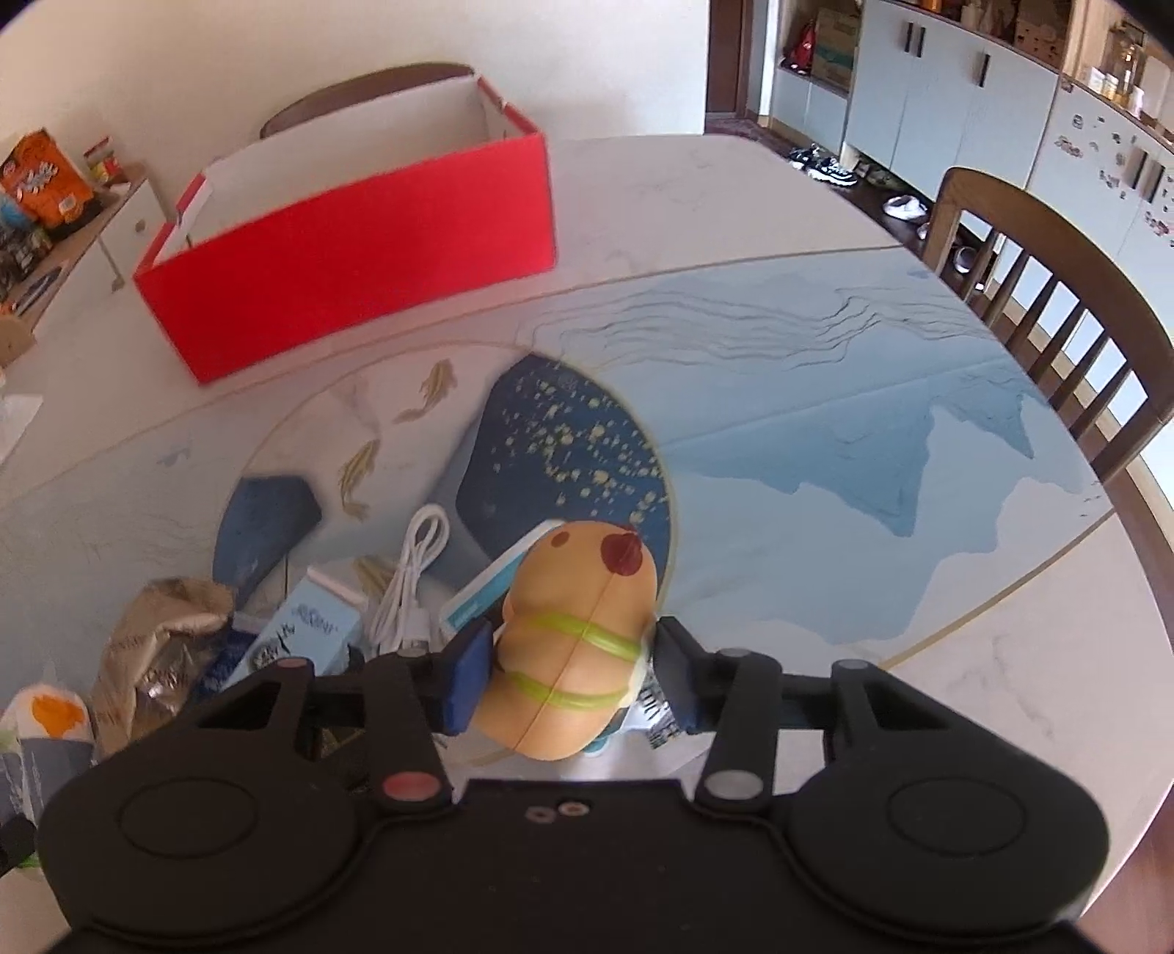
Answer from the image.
Any idea how wide the tan toy is, in mm?
36 mm
how far is it the box near (401, 200) to the tan toy near (580, 601)
Report lengths in mm.
271 mm
